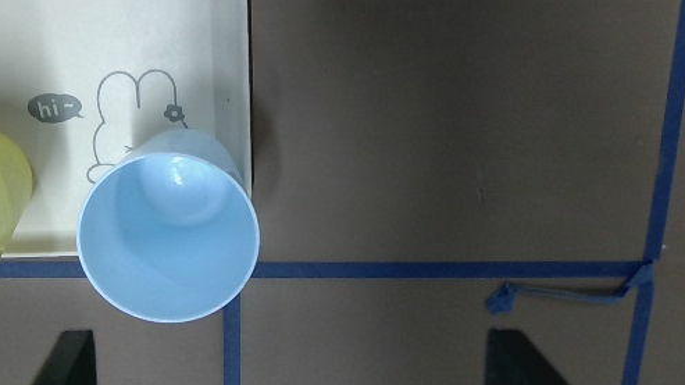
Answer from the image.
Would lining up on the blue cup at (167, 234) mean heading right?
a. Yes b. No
b
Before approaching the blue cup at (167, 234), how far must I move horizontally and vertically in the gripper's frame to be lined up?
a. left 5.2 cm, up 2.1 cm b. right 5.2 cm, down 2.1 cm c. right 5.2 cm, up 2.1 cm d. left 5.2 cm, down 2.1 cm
d
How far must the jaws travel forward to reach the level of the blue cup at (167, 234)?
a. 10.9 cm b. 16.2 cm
b
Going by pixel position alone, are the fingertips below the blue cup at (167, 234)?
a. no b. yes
b
